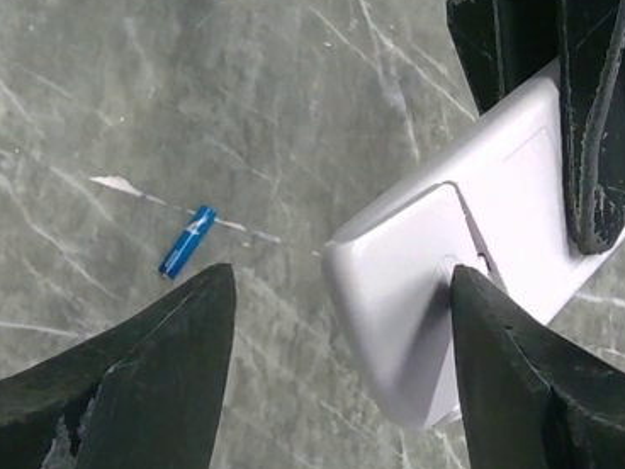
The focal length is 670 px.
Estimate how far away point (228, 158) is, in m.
0.382
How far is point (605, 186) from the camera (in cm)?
17.3
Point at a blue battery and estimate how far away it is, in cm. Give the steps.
Position in the image: (204, 216)
Edges: (165, 274), (212, 207)
Apparent span = √((212 - 165)² + (274 - 207)²) = 82 px
Physical span ≈ 4.4 cm
Distance from the camera = focal length × physical span / apparent span = 670 × 4.4 / 82 = 36.0 cm
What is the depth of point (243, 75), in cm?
38.8
